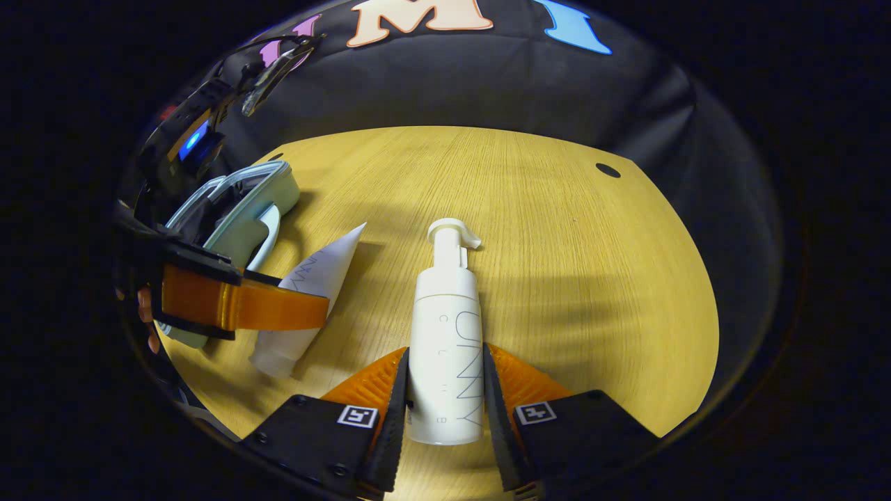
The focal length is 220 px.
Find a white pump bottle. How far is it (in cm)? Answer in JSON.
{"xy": [445, 348], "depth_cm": 11.6}
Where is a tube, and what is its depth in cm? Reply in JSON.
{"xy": [328, 269], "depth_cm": 16.3}
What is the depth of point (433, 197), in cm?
28.6
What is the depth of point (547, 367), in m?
0.137
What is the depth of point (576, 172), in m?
0.338
